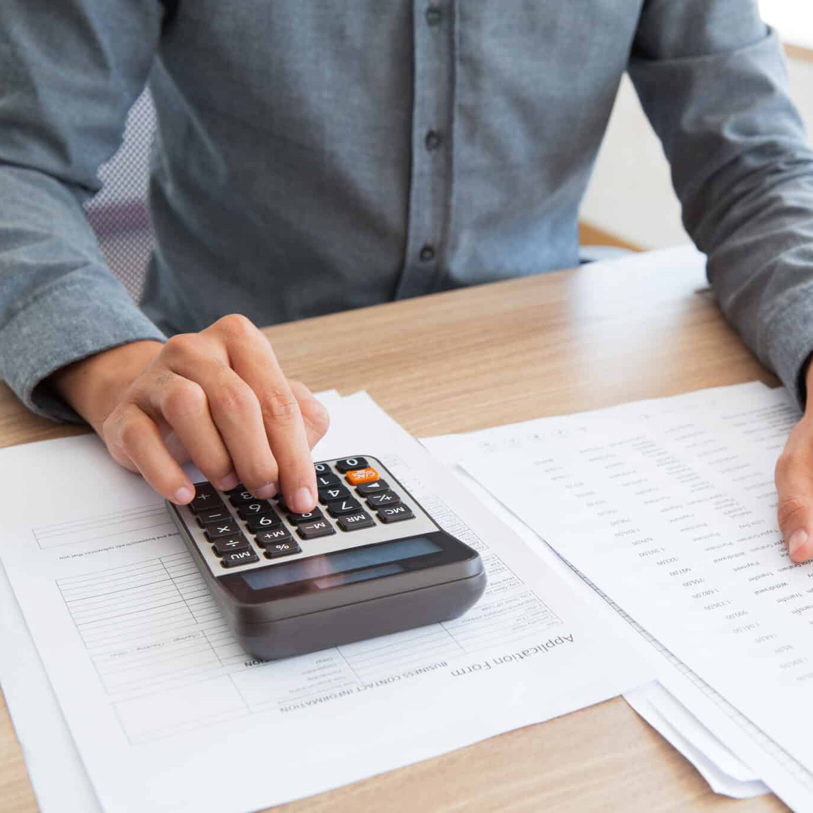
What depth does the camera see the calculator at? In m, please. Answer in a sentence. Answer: The photo places the calculator at a depth of 0.663 metres.
